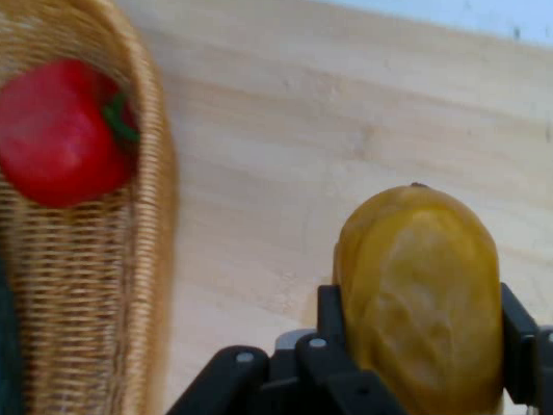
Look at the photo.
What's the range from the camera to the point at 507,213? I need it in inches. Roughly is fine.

13 inches.

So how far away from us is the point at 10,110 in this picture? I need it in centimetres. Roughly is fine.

32 centimetres.

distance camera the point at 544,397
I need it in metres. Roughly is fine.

0.11 metres.

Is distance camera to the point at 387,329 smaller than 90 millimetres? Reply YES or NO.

NO.

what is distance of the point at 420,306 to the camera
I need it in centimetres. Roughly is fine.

15 centimetres.

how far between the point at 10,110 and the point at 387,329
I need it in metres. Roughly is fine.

0.24 metres.

